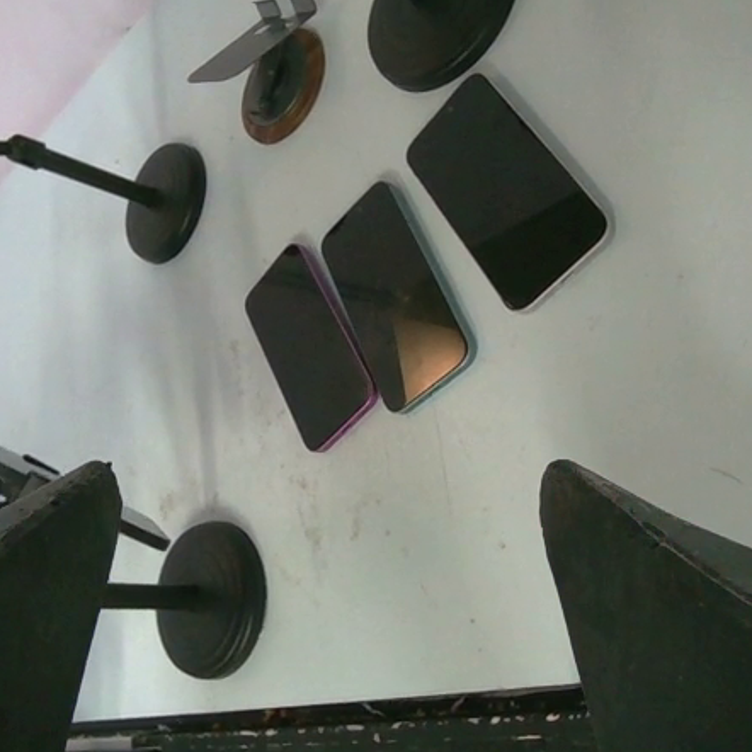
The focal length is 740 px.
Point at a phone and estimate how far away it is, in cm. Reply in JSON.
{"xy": [526, 218], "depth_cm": 40.2}
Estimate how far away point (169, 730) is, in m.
0.574
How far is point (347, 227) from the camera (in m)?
0.501
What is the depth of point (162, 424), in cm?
64.0
